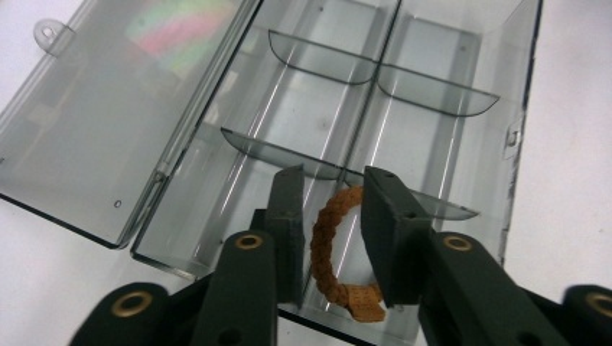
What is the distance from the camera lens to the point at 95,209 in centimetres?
16.0

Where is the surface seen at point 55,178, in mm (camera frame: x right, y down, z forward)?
(-133, 3, 165)

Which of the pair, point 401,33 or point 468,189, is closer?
point 468,189

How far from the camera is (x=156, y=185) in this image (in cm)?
11.8

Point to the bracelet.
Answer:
[325,238]

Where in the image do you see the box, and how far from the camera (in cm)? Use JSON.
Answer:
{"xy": [494, 129], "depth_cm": 17.2}

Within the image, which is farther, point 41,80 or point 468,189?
point 41,80

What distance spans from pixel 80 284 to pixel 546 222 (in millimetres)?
232

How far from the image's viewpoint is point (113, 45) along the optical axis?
191 millimetres

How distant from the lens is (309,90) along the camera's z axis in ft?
0.583

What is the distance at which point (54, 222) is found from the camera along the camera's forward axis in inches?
6.18

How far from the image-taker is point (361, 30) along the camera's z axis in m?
0.191

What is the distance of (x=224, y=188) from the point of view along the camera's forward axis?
0.161 metres

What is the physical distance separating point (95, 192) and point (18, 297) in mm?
58

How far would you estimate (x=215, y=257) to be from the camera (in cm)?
15.2

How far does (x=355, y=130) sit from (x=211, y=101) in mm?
76

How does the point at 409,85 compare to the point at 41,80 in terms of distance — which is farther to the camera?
the point at 41,80

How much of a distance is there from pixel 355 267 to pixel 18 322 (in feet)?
0.522

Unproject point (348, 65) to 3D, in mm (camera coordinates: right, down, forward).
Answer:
(22, -57, 165)
